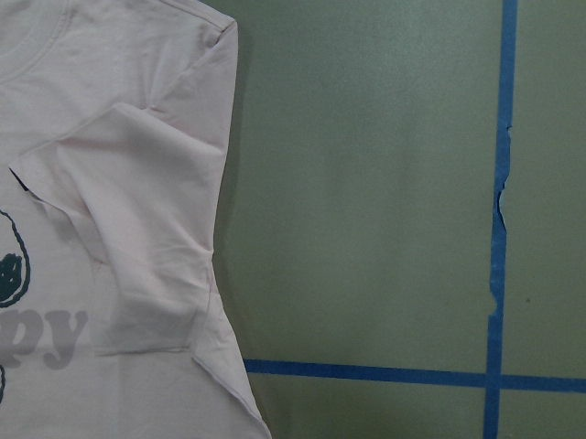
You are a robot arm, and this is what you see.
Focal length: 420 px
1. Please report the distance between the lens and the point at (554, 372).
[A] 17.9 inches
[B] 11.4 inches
B
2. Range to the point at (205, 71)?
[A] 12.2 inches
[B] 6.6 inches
A
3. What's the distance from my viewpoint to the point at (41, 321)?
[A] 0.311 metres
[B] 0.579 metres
A
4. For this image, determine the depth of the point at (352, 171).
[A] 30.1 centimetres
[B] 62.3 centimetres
A
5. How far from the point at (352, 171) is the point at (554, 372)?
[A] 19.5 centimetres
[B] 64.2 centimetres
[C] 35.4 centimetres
A
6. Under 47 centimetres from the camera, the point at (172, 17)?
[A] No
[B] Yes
B
